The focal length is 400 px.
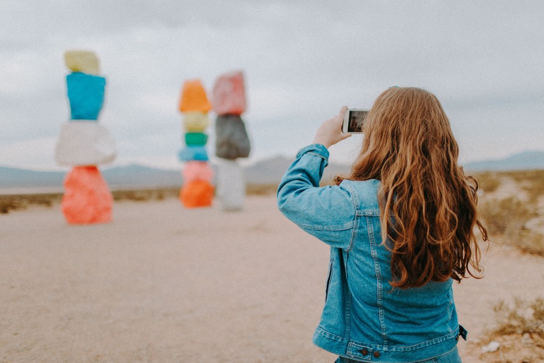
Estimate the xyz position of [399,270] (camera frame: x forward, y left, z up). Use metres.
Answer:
(1.16, -0.37, -0.26)

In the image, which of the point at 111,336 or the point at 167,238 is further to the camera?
the point at 167,238

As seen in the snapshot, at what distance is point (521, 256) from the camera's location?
5516mm

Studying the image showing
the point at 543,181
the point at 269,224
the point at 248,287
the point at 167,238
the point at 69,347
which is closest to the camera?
the point at 69,347

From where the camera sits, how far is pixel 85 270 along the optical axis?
16.8 feet

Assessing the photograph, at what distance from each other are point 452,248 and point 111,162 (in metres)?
9.27

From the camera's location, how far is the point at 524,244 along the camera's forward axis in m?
5.70

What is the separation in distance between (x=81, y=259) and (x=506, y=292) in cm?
544

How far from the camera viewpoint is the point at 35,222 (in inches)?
388

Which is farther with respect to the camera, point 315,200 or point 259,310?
point 259,310

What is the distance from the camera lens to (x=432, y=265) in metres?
1.14

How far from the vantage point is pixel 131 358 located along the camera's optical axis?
2.79 m

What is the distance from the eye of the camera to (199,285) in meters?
4.69

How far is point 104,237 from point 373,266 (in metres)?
7.38

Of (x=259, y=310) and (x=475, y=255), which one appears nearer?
(x=475, y=255)

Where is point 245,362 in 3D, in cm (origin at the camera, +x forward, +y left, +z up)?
(280, 19, -128)

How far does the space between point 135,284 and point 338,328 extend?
3.89 metres

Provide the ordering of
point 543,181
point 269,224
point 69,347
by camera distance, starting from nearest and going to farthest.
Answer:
1. point 69,347
2. point 269,224
3. point 543,181

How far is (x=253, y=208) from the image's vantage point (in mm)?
14465

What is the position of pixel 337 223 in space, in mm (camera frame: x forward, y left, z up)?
(1159, -192, -124)

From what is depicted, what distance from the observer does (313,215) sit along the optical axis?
117 centimetres

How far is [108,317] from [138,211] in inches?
452

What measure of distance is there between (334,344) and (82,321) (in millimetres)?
2916
